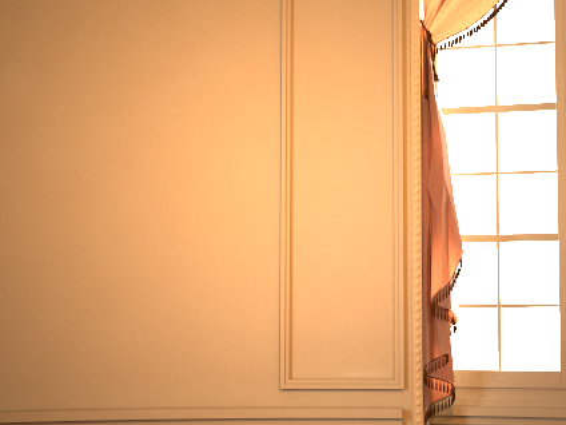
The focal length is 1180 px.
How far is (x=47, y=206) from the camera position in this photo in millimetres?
5218

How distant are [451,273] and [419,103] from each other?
2.70 feet

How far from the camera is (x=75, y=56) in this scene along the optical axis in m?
5.33

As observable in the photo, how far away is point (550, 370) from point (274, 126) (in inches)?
67.3

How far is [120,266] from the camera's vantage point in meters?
5.31

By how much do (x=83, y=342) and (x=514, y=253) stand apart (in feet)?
6.70

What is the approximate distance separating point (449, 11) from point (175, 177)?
58.8 inches

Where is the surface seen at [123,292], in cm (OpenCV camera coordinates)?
(-71, 35, 530)

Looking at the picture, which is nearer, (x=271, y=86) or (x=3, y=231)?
(x=3, y=231)

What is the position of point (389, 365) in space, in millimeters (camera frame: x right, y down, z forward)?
(486, 700, 5410)

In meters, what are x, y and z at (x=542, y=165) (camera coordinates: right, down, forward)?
(1.23, -0.22, 5.58)

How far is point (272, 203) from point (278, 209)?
0.11 feet

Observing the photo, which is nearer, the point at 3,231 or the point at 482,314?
the point at 3,231

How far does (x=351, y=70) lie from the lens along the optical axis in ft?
18.2

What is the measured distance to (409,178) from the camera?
18.0 feet

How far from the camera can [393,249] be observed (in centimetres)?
546

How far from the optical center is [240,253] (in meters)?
5.43

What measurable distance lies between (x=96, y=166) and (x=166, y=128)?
0.36 metres

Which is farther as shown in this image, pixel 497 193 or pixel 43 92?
pixel 497 193

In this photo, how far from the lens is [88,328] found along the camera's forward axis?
524cm

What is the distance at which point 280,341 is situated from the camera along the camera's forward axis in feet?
17.7
